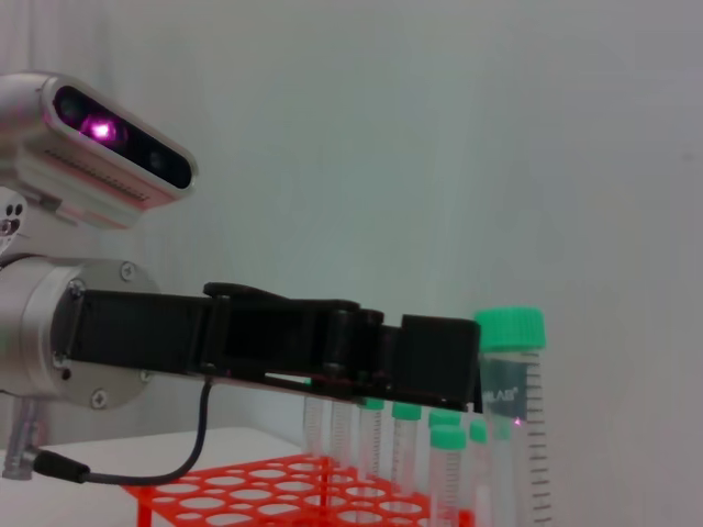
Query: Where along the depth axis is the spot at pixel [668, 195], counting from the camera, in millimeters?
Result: 472 millimeters
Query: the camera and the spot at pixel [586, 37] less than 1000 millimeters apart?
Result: yes
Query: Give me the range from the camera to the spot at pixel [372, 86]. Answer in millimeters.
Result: 699 millimeters
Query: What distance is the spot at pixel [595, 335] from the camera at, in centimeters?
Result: 50.9 centimeters
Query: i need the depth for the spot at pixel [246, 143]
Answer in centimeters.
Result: 86.4 centimeters
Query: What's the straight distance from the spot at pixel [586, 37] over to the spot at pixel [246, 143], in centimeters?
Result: 47.0 centimeters
